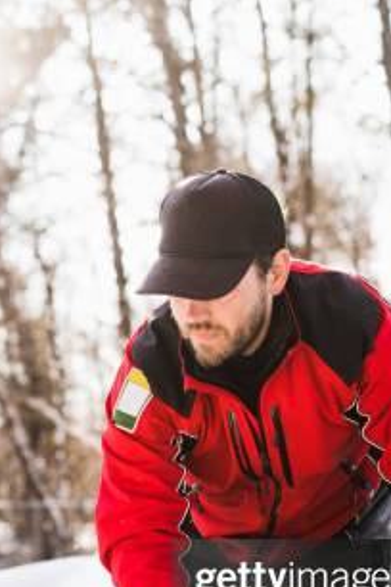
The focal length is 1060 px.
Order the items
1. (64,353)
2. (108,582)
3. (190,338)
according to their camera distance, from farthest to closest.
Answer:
(64,353)
(108,582)
(190,338)

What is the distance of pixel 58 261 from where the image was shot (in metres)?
18.3

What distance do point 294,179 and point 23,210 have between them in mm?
3557

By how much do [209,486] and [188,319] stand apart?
50cm

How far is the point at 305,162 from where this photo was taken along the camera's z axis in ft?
41.5

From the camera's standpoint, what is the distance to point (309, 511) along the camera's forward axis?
2549mm

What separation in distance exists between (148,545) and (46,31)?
1026 centimetres

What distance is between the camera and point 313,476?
2.49m

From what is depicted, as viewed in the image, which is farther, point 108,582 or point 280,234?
point 108,582

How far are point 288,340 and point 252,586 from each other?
0.67 metres

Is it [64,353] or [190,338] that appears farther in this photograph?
[64,353]

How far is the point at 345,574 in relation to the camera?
2.57 metres

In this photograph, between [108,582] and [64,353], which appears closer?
[108,582]

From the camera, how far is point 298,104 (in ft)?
42.1

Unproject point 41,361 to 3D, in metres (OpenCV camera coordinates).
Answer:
(-2.39, 1.06, 16.66)

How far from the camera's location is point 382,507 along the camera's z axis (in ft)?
8.92

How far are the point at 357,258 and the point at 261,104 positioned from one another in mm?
4071

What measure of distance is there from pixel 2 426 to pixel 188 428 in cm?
1366

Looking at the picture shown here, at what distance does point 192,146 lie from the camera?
38.7 ft

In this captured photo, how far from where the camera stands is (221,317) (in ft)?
7.61

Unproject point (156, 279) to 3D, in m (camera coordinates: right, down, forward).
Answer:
(-0.08, -0.03, 2.27)

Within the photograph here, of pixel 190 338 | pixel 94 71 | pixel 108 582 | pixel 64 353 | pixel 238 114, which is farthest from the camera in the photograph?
pixel 64 353

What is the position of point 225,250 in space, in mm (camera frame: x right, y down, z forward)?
(64, -92, 2301)
